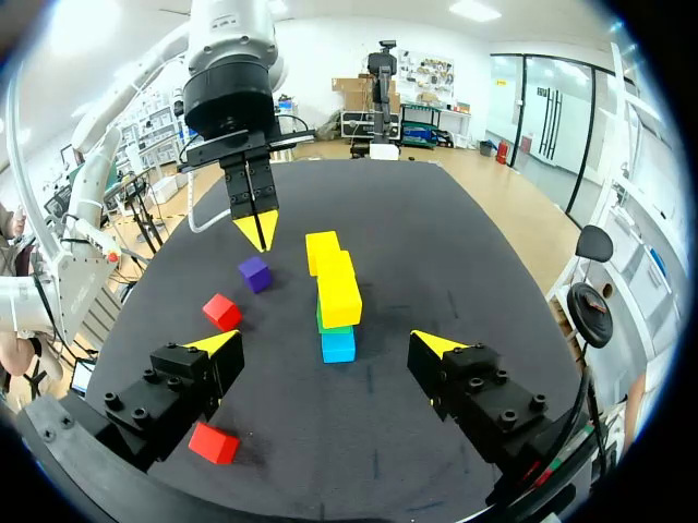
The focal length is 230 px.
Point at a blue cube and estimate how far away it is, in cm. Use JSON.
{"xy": [338, 345], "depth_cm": 20.1}
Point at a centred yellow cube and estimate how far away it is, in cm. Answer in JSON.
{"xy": [338, 293], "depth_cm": 17.1}
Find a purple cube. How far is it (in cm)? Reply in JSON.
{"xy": [255, 271], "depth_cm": 27.4}
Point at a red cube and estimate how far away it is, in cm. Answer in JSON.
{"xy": [221, 311], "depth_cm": 22.9}
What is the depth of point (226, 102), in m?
0.113
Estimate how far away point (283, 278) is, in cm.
30.5
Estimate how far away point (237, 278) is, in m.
0.306
